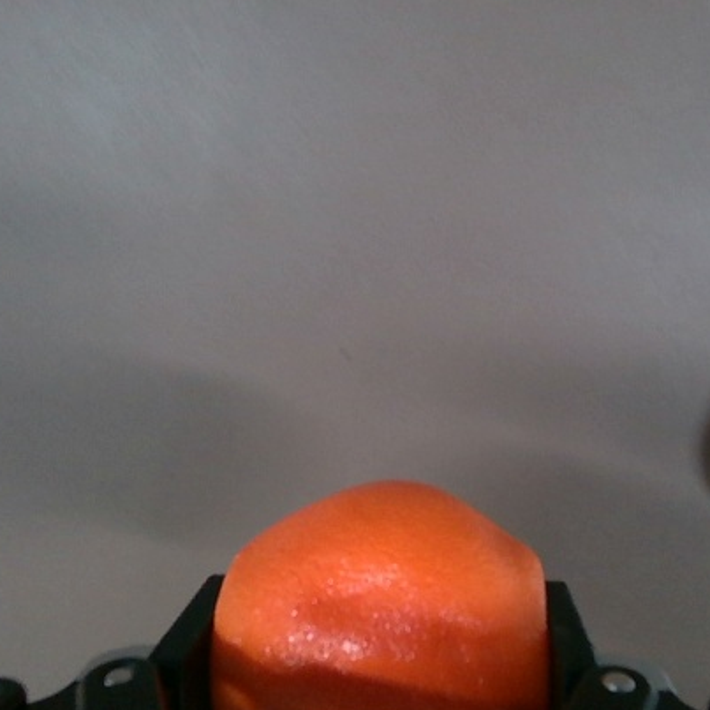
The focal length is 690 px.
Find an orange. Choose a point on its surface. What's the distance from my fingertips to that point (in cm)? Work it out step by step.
Where the fingertips would meet: pixel (387, 632), depth ~ 16.4 cm
Orange: pixel (383, 643), depth ~ 12.2 cm
Forward = object depth - fingertip depth = 12.2 - 16.4 = -4.2 cm
Right of the fingertips ~ 0.2 cm
Down from the fingertips ~ -1.4 cm
Straight-line distance = sqrt(forward**2 + right**2 + down**2) = sqrt((-4.2)**2 + 0.2**2 + (-1.4)**2) = 4.4 cm
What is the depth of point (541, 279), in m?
0.285
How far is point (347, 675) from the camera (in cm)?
12.1
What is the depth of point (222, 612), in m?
0.131
